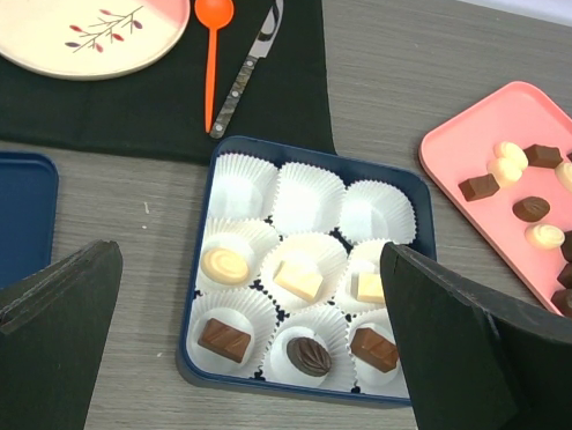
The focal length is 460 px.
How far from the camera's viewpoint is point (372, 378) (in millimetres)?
352

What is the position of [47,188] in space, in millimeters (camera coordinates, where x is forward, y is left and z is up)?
(350, 190, 21)

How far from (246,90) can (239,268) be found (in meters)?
0.185

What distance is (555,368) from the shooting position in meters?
0.067

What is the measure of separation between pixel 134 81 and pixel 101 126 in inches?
2.34

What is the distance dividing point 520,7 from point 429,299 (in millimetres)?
704

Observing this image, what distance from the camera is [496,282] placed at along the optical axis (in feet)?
1.409

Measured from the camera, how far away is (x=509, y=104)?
53.9 centimetres

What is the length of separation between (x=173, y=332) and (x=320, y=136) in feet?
0.735

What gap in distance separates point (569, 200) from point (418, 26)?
0.267 metres

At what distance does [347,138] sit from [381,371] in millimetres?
221

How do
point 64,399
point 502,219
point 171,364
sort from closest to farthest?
1. point 64,399
2. point 171,364
3. point 502,219

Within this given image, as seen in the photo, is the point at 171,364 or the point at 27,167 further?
the point at 27,167

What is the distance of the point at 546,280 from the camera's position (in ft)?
1.453

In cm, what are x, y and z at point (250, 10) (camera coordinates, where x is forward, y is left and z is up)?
(48.9, 4.0, 22.5)

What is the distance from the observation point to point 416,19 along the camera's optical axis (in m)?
0.567

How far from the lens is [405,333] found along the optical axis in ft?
0.430

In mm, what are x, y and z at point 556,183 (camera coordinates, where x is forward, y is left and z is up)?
(503, -292, 35)

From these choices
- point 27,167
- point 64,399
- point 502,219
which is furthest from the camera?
point 502,219

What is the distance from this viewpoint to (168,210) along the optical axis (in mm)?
373

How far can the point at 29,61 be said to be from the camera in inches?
15.00

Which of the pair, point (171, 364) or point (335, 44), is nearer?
point (171, 364)

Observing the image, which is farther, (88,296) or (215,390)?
(215,390)
